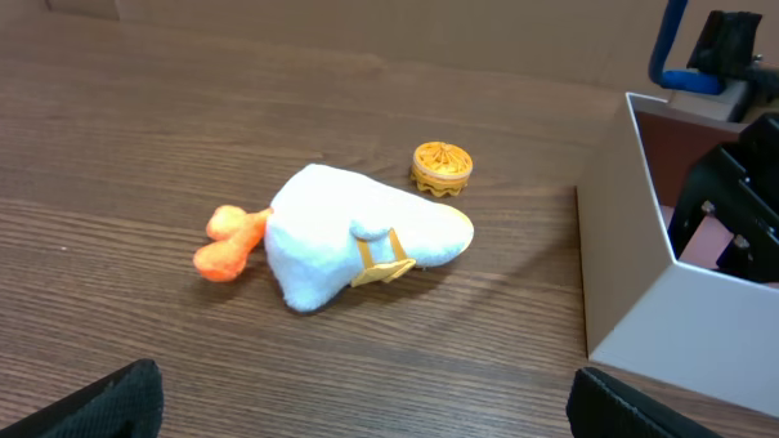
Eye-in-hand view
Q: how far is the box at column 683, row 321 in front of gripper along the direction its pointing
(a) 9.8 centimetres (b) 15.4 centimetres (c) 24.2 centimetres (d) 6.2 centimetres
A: (a)
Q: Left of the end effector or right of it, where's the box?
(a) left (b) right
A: (b)
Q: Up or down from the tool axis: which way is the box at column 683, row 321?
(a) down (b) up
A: (a)
